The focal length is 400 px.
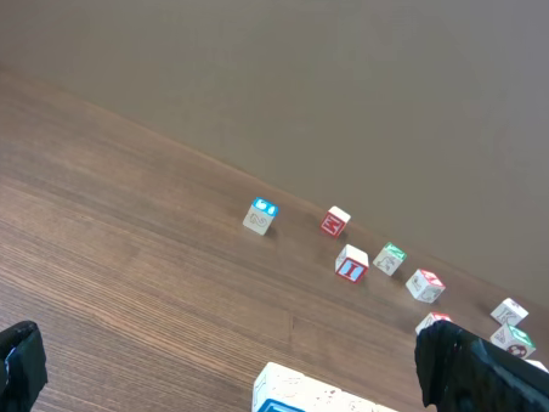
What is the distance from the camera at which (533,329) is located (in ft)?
2.055

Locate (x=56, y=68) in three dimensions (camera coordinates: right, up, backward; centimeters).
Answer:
(-33.2, 20.9, -56.8)

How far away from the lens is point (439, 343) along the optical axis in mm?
96

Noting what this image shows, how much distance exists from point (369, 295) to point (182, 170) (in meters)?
0.293

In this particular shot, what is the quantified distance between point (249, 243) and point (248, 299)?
0.095m

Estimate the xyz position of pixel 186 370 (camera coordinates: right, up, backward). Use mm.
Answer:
(-65, -121, -286)

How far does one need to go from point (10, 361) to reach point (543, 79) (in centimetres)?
65.5

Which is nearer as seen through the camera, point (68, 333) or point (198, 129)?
point (68, 333)

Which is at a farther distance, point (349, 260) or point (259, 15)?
point (259, 15)

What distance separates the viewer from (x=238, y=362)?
1.036ft

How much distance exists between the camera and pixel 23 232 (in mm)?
318

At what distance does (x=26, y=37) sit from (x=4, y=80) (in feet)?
0.255

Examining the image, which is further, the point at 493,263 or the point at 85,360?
the point at 493,263

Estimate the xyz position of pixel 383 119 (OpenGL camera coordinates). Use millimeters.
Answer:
(155, 124, -583)

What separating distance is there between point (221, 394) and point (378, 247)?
0.399 meters

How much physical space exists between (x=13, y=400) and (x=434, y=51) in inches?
22.98

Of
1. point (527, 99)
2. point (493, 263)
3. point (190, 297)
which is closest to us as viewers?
point (190, 297)

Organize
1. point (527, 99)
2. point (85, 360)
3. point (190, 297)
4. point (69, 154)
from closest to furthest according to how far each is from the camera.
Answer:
point (85, 360), point (190, 297), point (69, 154), point (527, 99)

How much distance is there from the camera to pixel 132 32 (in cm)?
54.0

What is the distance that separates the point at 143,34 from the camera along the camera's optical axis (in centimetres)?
54.1

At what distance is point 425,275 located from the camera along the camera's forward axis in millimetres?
540

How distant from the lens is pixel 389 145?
23.62 inches

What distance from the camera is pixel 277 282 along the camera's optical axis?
428mm
